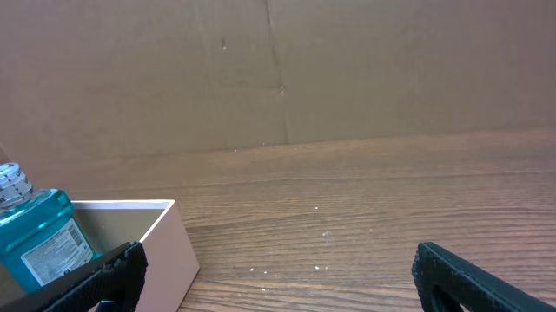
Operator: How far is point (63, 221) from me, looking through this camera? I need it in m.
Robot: around 0.30 m
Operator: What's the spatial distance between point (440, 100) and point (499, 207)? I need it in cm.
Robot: around 26 cm
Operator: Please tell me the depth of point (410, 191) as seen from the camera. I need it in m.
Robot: around 0.42 m
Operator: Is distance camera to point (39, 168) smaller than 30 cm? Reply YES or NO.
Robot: NO
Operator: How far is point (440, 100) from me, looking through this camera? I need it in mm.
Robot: around 546 mm
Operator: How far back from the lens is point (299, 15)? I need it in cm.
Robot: around 52 cm
